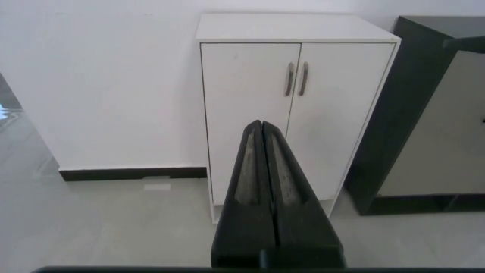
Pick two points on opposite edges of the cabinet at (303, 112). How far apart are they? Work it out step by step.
Physical size ≈ 42.0 cm
Endpoints: (205, 118), (372, 108)
Size in the image = sqrt((372 - 205)^2 + (118 - 108)^2) = 167 px
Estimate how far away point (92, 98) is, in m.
0.79
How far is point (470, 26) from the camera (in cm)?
63.0
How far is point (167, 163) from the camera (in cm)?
99.4
